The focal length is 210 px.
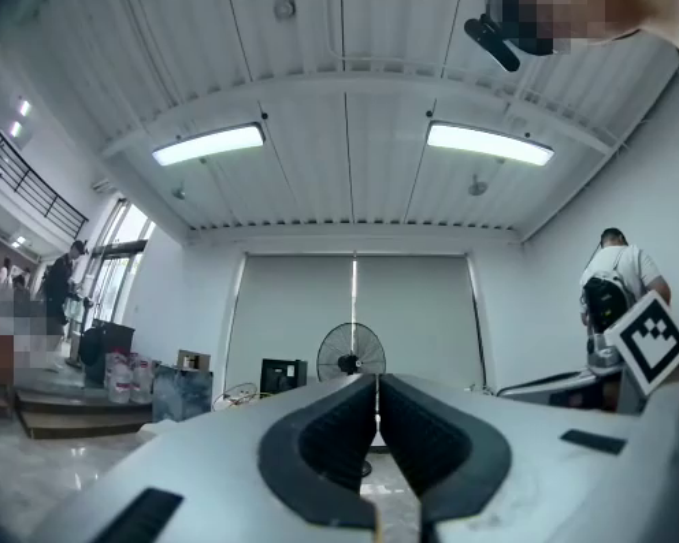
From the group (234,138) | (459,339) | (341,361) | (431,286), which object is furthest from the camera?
(431,286)

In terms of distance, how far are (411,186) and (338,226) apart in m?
1.183

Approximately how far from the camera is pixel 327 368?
72.64 inches

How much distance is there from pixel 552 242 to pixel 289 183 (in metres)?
3.649

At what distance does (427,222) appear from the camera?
2.744 meters

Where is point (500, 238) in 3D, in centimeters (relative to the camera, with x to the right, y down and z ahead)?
(249.7, -52.4, 258.8)

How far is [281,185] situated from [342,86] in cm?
138.7

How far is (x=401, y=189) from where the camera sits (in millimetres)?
2233

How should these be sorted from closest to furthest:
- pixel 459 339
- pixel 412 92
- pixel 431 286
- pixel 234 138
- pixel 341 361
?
pixel 412 92, pixel 234 138, pixel 341 361, pixel 459 339, pixel 431 286

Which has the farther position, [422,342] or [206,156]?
[422,342]

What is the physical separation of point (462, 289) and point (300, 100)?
2.997 metres

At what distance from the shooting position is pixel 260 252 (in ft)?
10.395

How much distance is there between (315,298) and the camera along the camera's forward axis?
9.400 feet

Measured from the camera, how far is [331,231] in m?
2.918

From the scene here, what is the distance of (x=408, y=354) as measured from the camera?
2420mm

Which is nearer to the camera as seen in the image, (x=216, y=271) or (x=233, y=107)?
(x=233, y=107)

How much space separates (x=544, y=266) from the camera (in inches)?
83.36

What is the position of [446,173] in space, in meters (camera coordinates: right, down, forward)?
(1.144, -1.092, 1.904)

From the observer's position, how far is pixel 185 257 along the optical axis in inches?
125.80

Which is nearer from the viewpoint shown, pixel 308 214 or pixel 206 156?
pixel 206 156

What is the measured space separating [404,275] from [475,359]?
1.553 meters

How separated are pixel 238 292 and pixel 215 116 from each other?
2316 mm

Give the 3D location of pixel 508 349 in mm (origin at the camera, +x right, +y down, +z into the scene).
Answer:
(2193, 1062, 2054)
